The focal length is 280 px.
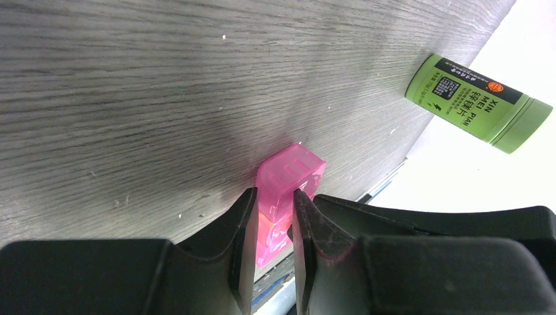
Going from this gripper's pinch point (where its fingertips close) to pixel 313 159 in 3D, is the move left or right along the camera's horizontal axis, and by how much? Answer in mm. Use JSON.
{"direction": "right", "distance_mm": 22}

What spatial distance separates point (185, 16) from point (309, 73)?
2.81 inches

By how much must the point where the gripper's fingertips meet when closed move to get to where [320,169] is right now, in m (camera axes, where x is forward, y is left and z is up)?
(0.004, -0.027, 0.012)

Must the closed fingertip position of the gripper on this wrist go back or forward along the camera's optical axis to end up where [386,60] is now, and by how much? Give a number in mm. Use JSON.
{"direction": "forward", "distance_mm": 44}

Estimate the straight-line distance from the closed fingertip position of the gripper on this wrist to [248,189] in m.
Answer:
0.015

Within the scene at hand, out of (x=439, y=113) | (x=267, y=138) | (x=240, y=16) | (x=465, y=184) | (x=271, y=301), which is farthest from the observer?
(x=465, y=184)

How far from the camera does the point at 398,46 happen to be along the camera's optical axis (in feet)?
0.636

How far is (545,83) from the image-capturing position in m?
0.487

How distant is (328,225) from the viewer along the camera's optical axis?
0.092 meters

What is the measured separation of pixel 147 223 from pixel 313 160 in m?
0.085

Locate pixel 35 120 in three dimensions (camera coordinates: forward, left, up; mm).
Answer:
(61, 53, 8)

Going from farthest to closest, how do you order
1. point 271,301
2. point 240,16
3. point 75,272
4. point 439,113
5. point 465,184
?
1. point 465,184
2. point 271,301
3. point 439,113
4. point 240,16
5. point 75,272

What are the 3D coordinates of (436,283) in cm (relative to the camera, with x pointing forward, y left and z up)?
(3.1, -1.7, -1.4)

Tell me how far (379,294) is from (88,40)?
2.81 inches

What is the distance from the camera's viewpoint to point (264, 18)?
92mm

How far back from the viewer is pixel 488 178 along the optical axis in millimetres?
585

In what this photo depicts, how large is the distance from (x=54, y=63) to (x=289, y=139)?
0.371ft

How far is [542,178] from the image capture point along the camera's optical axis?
1.727 feet

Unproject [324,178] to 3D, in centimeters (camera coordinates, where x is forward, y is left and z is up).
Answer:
(25.6, -4.2, -1.8)

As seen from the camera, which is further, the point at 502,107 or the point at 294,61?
the point at 502,107

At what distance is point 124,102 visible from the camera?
7.4 centimetres

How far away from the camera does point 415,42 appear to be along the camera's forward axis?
8.50 inches

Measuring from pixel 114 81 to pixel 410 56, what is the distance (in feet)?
0.733

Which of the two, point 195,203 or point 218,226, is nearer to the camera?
point 218,226

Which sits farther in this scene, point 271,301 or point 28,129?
point 271,301

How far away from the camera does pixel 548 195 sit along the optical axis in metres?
0.528

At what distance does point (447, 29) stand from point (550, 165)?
1.472ft
